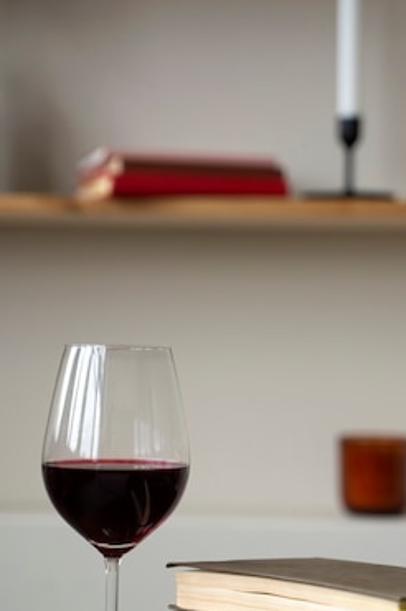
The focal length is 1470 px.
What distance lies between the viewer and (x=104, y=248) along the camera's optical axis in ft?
7.82

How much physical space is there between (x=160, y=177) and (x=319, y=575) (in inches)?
46.9

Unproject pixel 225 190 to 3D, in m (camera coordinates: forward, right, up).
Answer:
(2.13, 0.03, 0.17)

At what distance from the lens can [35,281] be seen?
238cm

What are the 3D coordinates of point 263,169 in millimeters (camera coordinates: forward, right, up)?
(2144, 87, 197)

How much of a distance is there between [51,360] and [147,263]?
0.22 metres

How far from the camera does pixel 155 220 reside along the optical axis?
222 cm

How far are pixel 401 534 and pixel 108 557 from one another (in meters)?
1.08

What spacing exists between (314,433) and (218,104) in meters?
0.55

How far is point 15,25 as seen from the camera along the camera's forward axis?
241 centimetres

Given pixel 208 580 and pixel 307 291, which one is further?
pixel 307 291

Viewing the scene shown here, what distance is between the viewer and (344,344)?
2361 mm

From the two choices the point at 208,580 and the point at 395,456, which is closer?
the point at 208,580

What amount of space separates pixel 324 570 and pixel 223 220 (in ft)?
3.95

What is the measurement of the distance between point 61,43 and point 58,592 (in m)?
0.88

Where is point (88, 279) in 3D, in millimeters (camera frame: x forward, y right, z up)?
(2378, -185, 41)

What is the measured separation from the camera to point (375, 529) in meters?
2.12

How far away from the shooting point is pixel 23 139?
2394 mm

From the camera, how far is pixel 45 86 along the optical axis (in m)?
2.40

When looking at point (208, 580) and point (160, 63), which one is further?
point (160, 63)

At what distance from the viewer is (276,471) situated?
235 cm
